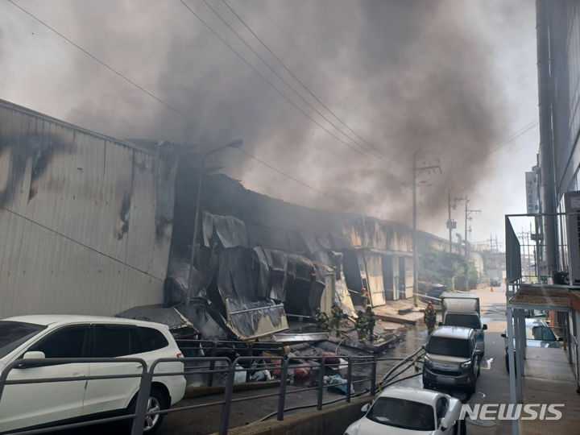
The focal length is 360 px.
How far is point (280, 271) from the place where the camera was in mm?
14523

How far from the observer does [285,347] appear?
35.7ft

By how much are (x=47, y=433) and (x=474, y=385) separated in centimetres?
937

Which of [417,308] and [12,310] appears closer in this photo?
[12,310]

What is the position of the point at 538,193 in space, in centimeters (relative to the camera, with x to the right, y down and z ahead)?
(1854, -177, 2703)

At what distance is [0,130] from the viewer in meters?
8.07

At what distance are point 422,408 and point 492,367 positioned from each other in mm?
8133

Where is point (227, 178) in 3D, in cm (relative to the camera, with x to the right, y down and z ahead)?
(-249, -156, 1445)

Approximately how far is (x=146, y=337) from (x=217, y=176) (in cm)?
1003

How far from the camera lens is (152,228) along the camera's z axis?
36.4ft

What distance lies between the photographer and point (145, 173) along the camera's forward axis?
1099 cm

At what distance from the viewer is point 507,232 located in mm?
5734

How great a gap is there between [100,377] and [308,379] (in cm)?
698

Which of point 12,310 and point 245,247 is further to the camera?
point 245,247

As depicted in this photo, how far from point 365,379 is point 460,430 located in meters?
2.05

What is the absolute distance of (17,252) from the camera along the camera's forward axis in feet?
27.1

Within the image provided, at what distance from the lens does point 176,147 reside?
11906 mm

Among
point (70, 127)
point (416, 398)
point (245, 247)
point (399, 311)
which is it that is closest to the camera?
point (416, 398)

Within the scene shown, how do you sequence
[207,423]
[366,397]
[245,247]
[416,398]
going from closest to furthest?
1. [207,423]
2. [416,398]
3. [366,397]
4. [245,247]

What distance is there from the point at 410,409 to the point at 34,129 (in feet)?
32.6

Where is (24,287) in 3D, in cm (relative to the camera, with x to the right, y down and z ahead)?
(-612, 162, 835)

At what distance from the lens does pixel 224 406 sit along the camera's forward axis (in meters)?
3.83

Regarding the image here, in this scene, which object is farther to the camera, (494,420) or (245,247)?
(245,247)
